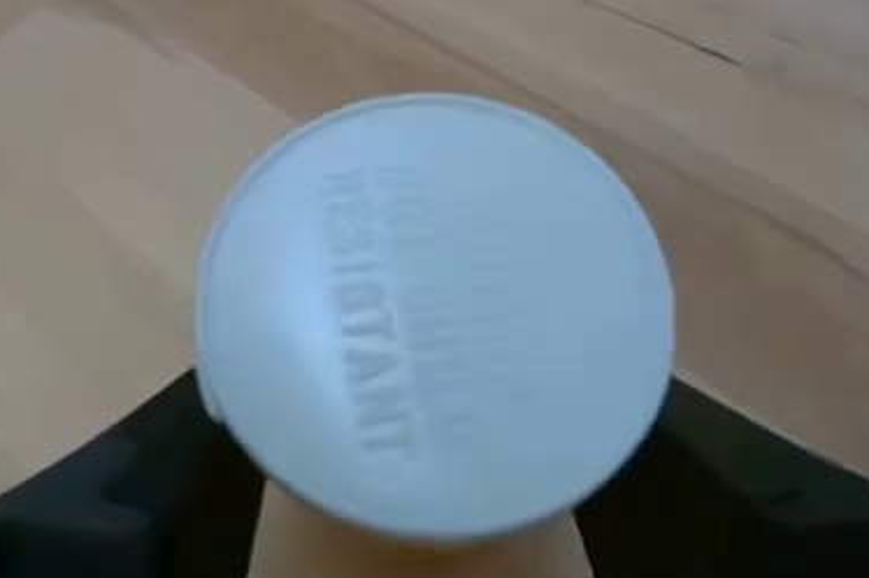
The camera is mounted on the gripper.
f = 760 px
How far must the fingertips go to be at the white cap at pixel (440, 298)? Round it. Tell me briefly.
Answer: Estimated at 4 cm.
